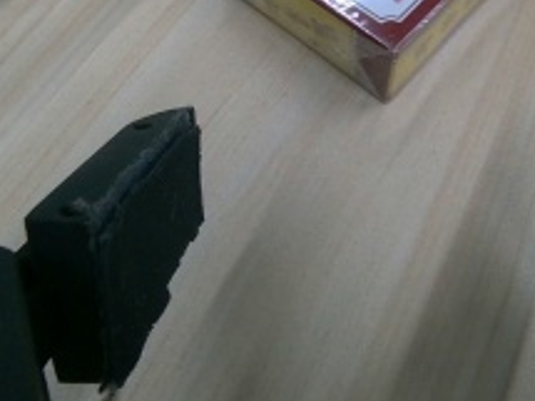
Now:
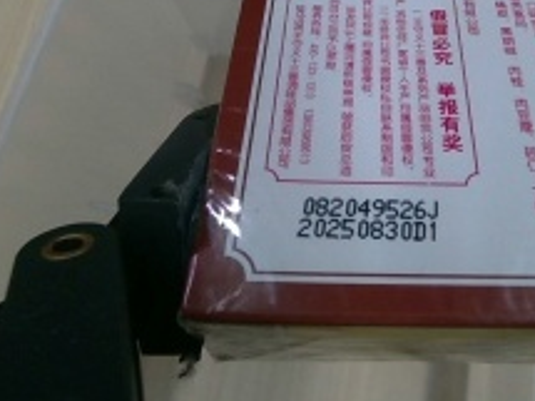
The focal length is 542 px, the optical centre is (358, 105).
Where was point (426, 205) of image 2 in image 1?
moved
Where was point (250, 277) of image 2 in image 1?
moved
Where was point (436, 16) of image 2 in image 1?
moved
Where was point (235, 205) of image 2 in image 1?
moved
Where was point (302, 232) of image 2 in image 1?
moved
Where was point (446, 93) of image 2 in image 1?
moved
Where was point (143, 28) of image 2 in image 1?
out of view
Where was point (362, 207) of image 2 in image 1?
moved
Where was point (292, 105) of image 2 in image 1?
moved
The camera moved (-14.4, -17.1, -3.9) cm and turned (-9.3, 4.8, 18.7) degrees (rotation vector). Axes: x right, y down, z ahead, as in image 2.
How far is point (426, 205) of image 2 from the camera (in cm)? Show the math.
Match in image 1: it moved, so can't triangulate
Depth ≈ 6.6 cm
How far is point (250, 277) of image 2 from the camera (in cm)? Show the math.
Match in image 1: it moved, so can't triangulate
Depth ≈ 6.2 cm
